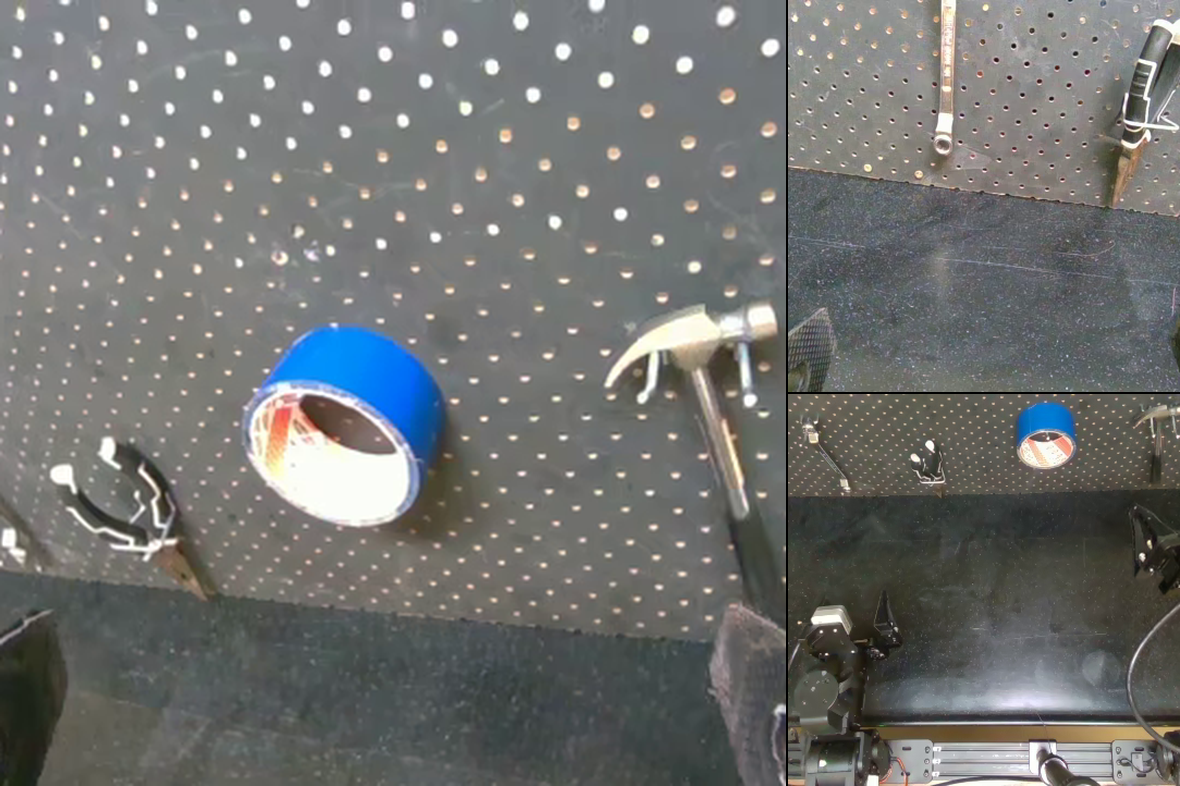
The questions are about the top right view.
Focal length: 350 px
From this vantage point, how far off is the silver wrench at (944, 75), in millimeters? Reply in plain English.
Relative to the camera, the silver wrench at (944, 75) sits at a depth of 295 mm.

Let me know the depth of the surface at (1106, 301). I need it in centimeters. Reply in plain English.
The surface at (1106, 301) has a depth from the camera of 26.4 cm.

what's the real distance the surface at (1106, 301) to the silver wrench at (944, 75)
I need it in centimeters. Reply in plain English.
The distance of the surface at (1106, 301) from the silver wrench at (944, 75) is about 22.2 cm.

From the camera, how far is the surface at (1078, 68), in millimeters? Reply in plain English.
The camera sees the surface at (1078, 68) at a depth of 293 mm.

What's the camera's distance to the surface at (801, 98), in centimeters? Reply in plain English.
Along the camera's viewing axis, the surface at (801, 98) is 32.7 cm out.

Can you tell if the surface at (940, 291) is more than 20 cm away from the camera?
Yes

